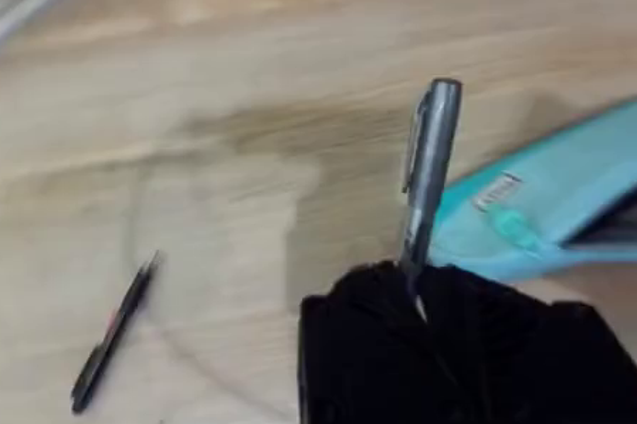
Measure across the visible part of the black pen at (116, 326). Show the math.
Actual size ~ 14.3 cm
Opposite edges: (72, 410), (155, 255)
Apparent size = sqrt((155 - 72)**2 + (410 - 255)**2) = 176 px
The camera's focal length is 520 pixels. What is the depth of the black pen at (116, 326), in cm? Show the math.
Distance from the camera = focal length * actual size / apparent size = 520 * 14.3 / 176 = 42.2 cm
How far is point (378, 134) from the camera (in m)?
0.40
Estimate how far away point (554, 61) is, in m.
0.39
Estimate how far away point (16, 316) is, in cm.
41.8
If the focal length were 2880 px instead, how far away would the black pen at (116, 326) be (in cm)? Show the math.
Distance from the camera = focal length * actual size / apparent size = 2880 * 14.3 / 176 = 234.0 cm
